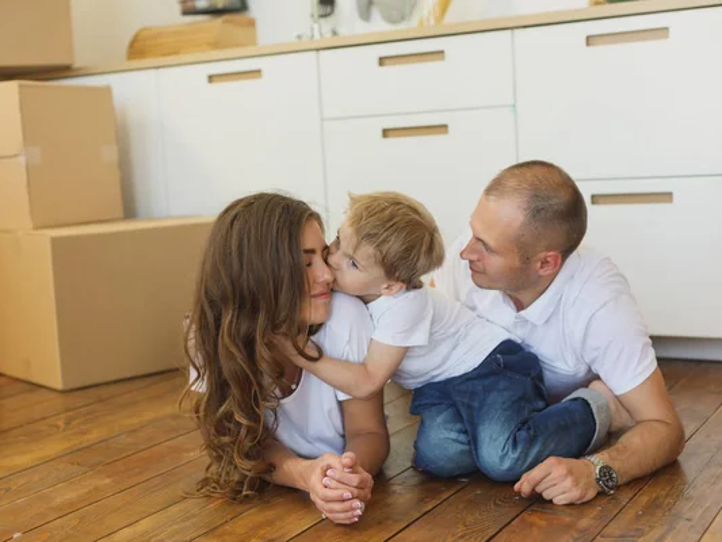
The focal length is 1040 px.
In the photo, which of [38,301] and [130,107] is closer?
[38,301]

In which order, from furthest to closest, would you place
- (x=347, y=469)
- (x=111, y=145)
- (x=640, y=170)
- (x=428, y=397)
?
1. (x=111, y=145)
2. (x=640, y=170)
3. (x=428, y=397)
4. (x=347, y=469)

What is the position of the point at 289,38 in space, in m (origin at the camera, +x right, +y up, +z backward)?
(-0.25, 0.82, -3.65)

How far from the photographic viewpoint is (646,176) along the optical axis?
2.63 meters

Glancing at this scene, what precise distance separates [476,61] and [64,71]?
148 centimetres

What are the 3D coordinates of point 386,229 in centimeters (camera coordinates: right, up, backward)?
(4, 7, -172)

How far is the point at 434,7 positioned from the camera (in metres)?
3.10

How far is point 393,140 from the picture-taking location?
2964 millimetres

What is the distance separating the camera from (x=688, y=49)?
2537mm

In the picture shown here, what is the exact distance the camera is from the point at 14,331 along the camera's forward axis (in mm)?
2870

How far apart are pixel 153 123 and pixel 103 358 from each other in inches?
38.7

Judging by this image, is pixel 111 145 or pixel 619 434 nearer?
pixel 619 434

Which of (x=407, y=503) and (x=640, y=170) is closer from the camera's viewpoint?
(x=407, y=503)

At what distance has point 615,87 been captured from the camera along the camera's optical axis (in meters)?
2.64

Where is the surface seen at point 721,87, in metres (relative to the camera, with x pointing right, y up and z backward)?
(0.87, 0.44, -2.51)

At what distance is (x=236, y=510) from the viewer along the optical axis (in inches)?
68.5

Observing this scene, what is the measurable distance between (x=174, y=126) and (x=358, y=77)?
0.73m

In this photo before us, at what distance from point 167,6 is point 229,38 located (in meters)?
0.56

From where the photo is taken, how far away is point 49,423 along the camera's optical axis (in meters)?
2.39

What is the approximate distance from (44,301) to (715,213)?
1721 millimetres

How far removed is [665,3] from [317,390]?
137 centimetres

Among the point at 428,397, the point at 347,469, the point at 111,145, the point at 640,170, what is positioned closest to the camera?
the point at 347,469

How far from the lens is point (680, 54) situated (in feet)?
8.36
